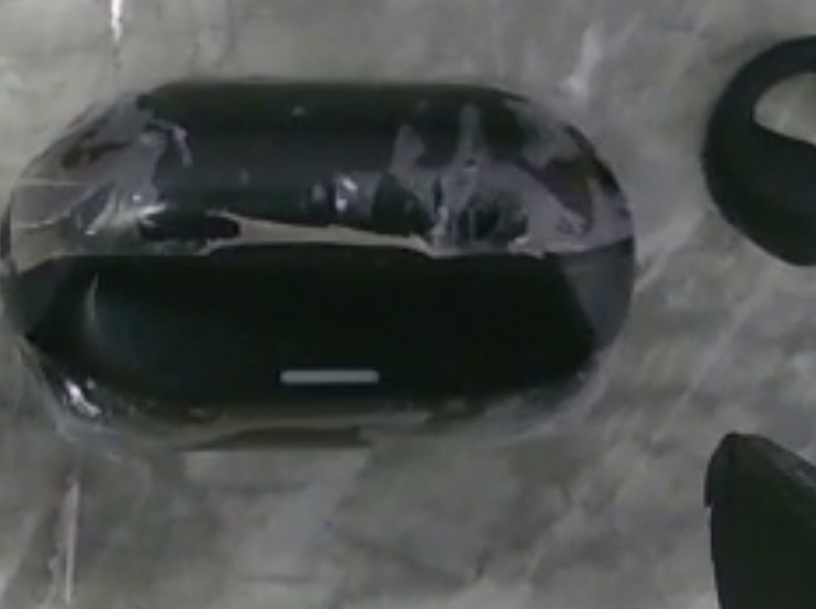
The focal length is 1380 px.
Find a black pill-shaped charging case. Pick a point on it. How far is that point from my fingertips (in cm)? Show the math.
Where the fingertips would meet: at (315, 455), depth ≈ 14.9 cm
Black pill-shaped charging case: at (316, 267), depth ≈ 13.5 cm
Ahead = object depth − fingertip depth = 13.5 − 14.9 = -1.4 cm
Right of the fingertips ≈ 0.1 cm
Down from the fingertips ≈ -2.0 cm
Total distance = √(ahead² + right² + down²) = √((-1.4)² + 0.1² + (-2.0)²) = 2.4 cm
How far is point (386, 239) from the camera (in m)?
0.135
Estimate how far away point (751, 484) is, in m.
0.133
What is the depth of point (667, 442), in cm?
17.4
